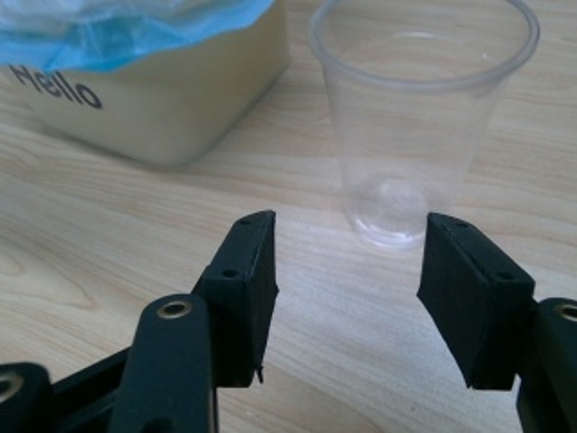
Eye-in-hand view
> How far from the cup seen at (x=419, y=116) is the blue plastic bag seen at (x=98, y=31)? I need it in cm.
11.1
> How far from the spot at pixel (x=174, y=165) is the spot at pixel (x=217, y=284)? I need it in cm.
17.3
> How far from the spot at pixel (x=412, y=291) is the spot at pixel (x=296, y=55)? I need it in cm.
20.5
